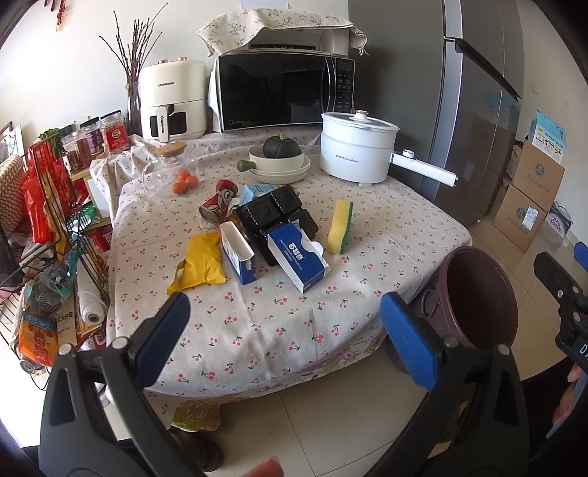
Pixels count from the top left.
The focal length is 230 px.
Operator: Compared to 30mm, is the blue tissue box at column 298, row 257 wider? Return a boolean.
Robot: True
Operator: What distance separates the cherry-print tablecloth at column 257, row 323 from the camera? Answer in a sentence.
Robot: The cherry-print tablecloth at column 257, row 323 sits about 275mm away.
Operator: Which one is more in the foreground, the yellow wrapper at column 202, row 262 or the microwave at column 283, row 92? Answer in a sentence.
Robot: It's the yellow wrapper.
Operator: Compare the squash at column 281, row 147 with the blue tissue box at column 298, row 257: which one is closer to the camera? Answer in a sentence.
Robot: The blue tissue box is nearer.
Operator: What's the z-distance of the air fryer at column 173, row 99 from the camera? Answer in a sentence.
Robot: It's 547mm away.
Operator: Range to the black plastic tray at column 276, row 211? Answer in a sentence.
Robot: It's roughly 368mm from the lens.
Operator: What's the distance from my viewpoint to the yellow-green sponge at column 340, row 226? Tell me briefly.
Robot: 344mm or so.
Operator: Along its longest axis, how long is the blue tissue box at column 298, row 257? Tell me briefly.
Robot: Probably 101mm.
